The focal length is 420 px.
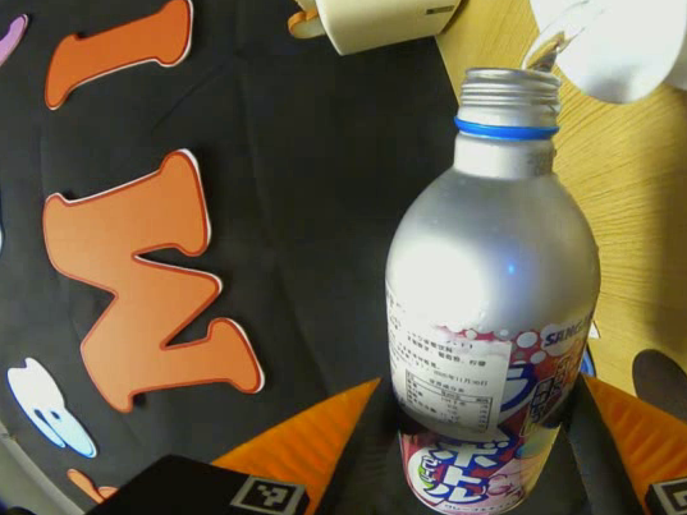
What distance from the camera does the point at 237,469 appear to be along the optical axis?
92mm

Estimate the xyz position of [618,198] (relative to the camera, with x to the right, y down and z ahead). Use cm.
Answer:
(17.2, -4.0, 21.3)

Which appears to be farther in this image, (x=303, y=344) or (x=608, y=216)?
(x=303, y=344)

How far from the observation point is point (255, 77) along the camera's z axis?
56.0 cm

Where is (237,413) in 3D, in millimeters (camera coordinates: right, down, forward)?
(-176, 262, 566)

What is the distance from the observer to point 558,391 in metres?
0.096

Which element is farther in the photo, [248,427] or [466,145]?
[248,427]

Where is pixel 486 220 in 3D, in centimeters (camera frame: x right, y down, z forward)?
(3.1, -0.9, 8.5)

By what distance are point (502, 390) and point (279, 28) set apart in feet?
2.173

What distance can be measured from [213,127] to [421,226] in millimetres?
551

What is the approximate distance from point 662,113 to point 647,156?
34 millimetres

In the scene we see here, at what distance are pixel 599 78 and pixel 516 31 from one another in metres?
0.226

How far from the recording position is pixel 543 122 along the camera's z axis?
78mm

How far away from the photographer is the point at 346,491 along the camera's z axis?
0.085 meters

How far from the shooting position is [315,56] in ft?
1.834

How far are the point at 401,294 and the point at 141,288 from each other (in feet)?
1.897

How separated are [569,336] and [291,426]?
8.6 centimetres

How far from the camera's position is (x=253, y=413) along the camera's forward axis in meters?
0.564

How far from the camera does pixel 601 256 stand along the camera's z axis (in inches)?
10.26

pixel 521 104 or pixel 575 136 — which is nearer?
pixel 521 104

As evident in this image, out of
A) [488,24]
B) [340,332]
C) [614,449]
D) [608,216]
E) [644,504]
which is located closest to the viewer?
[644,504]

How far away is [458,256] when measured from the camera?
8.6 centimetres

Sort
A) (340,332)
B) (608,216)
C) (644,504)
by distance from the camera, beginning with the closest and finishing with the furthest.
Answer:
(644,504), (608,216), (340,332)
